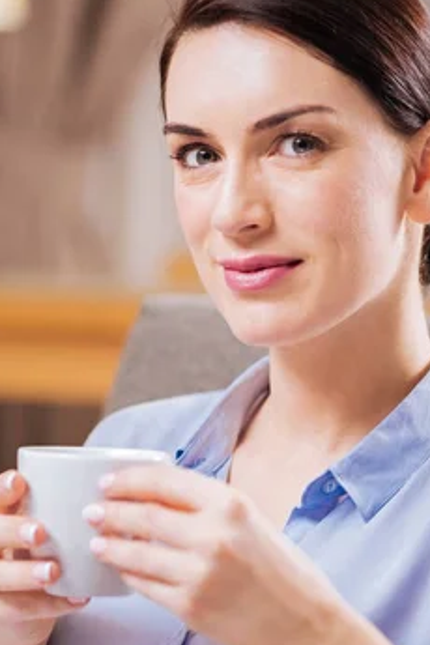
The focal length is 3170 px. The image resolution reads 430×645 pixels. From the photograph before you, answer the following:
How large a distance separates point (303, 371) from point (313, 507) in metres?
0.12

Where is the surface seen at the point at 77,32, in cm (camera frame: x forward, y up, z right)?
(697, 64, -30)

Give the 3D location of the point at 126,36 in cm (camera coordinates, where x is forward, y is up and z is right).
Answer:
(690, 62, -19)

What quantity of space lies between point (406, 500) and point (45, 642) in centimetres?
31

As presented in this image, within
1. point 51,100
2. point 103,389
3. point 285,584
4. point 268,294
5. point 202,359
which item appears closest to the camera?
point 285,584

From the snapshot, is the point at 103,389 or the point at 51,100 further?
the point at 51,100

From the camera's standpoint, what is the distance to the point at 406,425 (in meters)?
2.05

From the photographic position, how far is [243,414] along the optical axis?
2294 millimetres

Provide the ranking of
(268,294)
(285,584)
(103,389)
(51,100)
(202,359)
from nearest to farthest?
(285,584)
(268,294)
(202,359)
(103,389)
(51,100)

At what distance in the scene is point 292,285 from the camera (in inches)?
76.7

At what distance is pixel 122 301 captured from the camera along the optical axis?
557 cm

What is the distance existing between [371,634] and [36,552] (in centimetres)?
23

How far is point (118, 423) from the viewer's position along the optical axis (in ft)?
8.07

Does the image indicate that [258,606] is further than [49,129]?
No

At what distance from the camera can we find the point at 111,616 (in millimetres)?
2176

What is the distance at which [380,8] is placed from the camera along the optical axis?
78.3 inches

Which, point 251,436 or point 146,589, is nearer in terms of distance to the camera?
point 146,589

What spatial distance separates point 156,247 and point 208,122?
516cm

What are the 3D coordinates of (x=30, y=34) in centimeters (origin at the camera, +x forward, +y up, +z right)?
(697, 63, -40)

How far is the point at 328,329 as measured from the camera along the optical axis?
2042 millimetres

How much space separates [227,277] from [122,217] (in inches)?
204

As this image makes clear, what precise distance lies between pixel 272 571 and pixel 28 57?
5399mm

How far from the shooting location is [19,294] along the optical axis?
574 cm
